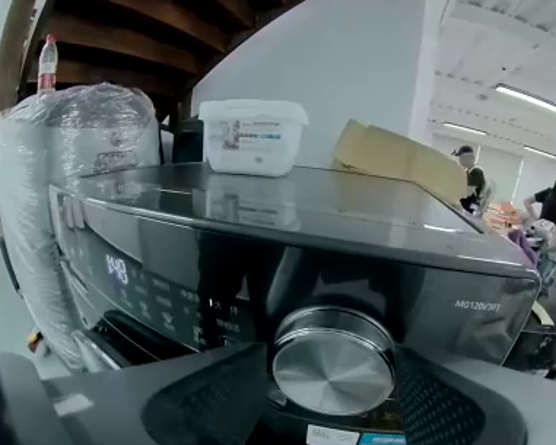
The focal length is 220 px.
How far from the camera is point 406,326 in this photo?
8.6 cm

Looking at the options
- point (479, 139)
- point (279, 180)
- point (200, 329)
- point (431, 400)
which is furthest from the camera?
point (479, 139)

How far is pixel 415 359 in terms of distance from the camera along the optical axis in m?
0.058

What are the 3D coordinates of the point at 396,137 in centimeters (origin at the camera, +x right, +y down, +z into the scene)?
(50.8, -39.3, 86.1)

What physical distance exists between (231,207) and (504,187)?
21.846 feet

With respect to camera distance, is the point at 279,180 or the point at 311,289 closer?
the point at 311,289

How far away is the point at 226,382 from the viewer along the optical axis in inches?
2.53

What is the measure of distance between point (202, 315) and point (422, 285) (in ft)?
0.423

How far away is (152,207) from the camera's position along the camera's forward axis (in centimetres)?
14.5

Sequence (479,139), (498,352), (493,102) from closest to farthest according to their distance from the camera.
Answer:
(498,352), (493,102), (479,139)

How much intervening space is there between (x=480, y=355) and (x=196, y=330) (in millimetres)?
176

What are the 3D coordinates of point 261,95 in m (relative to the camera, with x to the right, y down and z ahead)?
(-0.147, -0.921, 1.535)

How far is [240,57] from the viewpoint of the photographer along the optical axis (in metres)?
1.512

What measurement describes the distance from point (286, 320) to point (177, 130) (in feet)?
4.649

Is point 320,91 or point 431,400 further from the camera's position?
point 320,91

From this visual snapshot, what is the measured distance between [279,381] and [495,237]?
0.493ft

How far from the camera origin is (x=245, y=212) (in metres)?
0.147

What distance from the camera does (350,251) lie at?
0.303ft

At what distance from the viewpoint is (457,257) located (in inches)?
3.00

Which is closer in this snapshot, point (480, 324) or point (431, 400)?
point (431, 400)

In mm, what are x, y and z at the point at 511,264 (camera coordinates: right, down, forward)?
(109, 19, 66)

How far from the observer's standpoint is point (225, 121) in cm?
32.9

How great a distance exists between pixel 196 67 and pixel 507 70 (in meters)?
3.677
